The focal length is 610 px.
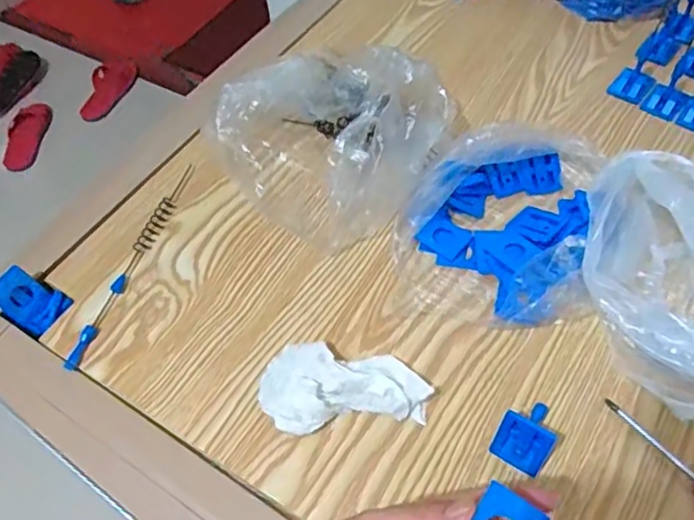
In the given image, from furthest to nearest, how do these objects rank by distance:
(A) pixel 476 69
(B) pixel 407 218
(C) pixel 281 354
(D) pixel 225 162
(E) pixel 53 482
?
1. (E) pixel 53 482
2. (A) pixel 476 69
3. (D) pixel 225 162
4. (B) pixel 407 218
5. (C) pixel 281 354

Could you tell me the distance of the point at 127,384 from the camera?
0.47 metres

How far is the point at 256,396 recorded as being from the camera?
0.46 m

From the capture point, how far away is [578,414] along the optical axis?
43.3 cm

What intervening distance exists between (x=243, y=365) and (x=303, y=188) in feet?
0.60

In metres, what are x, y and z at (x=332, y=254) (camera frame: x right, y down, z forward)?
(-0.013, -0.004, 0.528)

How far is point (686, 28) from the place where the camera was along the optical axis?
64.4 centimetres

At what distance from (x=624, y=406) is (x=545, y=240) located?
0.14 metres

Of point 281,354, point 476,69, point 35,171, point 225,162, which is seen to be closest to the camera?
point 281,354

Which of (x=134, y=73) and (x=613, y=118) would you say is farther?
(x=134, y=73)

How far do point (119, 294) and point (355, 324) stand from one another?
0.670 ft

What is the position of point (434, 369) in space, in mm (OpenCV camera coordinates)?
(66, 83, 459)

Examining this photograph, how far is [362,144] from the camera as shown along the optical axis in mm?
543

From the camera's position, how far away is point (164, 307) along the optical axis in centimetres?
51.0

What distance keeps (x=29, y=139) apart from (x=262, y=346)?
178.9cm

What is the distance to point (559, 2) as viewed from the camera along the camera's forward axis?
711 mm

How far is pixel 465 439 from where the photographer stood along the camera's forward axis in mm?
428

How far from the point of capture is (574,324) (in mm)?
475

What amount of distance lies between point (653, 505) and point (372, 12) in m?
0.60

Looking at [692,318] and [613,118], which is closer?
[692,318]

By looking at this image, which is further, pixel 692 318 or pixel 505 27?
pixel 505 27

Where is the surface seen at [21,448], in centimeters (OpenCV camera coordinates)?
(-67.7, 39.4, 127.9)

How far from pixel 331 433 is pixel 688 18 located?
1.882 ft
